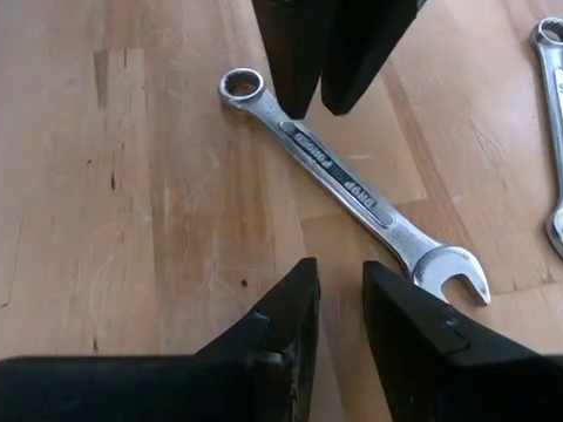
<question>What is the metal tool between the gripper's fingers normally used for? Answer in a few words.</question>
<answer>Turning nuts and bolts</answer>
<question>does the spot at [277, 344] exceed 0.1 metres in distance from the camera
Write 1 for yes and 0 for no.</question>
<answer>0</answer>
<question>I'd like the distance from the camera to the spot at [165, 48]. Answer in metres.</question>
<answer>0.143</answer>
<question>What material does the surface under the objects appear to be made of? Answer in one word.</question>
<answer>Wood</answer>
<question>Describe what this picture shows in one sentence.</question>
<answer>Black gripper fingers are positioned around a silver combination wrench lying on a wooden surface, with part of another wrench visible at the right edge.</answer>
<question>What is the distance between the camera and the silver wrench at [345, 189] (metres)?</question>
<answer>0.114</answer>
